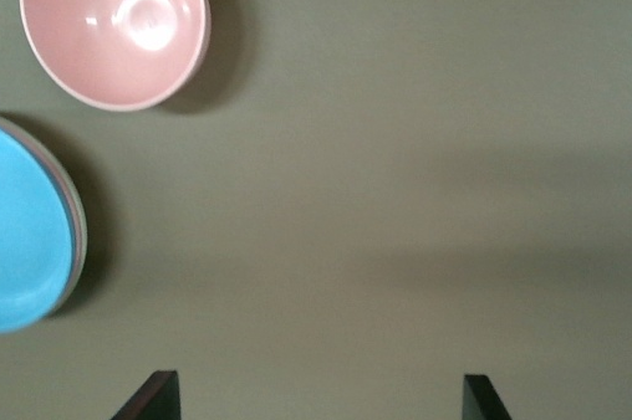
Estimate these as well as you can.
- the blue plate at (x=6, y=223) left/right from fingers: 30cm to the left
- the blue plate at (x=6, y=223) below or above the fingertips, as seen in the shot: above
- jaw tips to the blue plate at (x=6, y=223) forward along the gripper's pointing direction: 27cm
